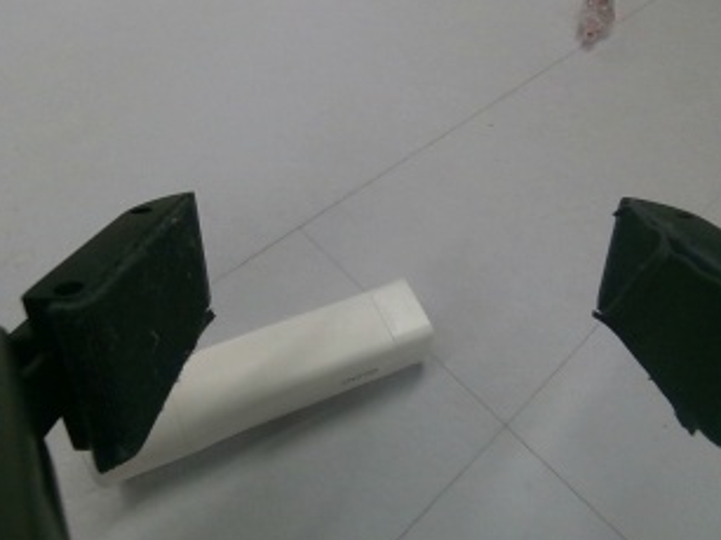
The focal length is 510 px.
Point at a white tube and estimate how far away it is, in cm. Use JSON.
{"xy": [341, 346], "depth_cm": 13.1}
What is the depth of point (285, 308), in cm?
15.8
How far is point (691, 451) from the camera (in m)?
0.140
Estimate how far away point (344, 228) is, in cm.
17.7
